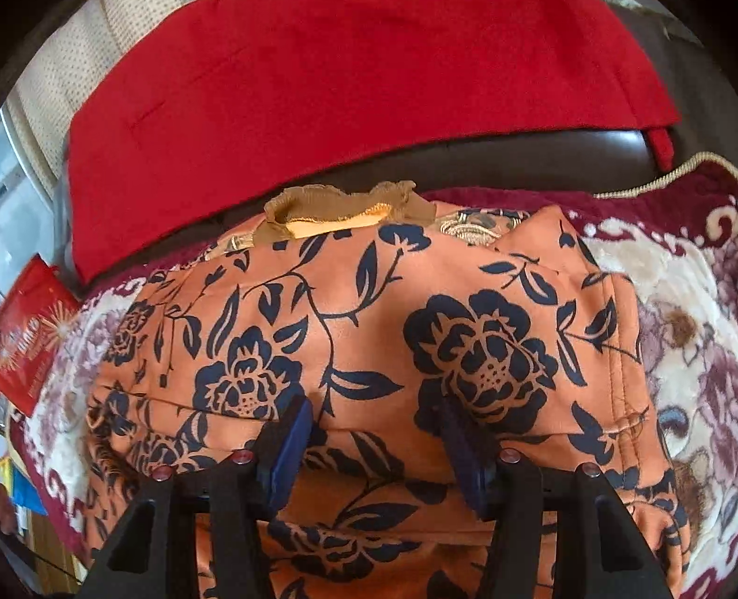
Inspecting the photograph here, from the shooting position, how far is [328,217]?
0.23 metres

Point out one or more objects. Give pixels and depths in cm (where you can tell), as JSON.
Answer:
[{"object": "orange garment", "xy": [367, 322], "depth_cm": 13.0}, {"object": "red throw", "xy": [344, 88], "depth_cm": 25.3}, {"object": "blanket", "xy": [696, 332]}, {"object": "red tin", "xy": [26, 336]}]

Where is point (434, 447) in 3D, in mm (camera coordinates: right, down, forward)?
(25, 55, 97)

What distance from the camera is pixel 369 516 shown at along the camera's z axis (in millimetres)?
87

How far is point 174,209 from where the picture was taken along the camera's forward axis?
0.34 metres

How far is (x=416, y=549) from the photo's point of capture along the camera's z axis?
8.0 centimetres

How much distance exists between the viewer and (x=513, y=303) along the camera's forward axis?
12.3 centimetres

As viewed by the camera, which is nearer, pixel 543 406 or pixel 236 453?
pixel 236 453

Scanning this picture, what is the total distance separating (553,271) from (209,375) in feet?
0.64

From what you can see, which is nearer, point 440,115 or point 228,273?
point 228,273

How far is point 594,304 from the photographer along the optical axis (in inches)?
4.40

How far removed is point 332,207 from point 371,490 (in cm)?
21.4

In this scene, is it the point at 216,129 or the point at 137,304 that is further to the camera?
the point at 216,129

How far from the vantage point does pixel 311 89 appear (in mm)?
258

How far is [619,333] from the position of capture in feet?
0.32

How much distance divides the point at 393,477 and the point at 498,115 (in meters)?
0.32

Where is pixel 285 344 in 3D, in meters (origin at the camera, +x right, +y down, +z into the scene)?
(-0.041, 0.022, 0.136)

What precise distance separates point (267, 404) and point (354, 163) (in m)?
0.25
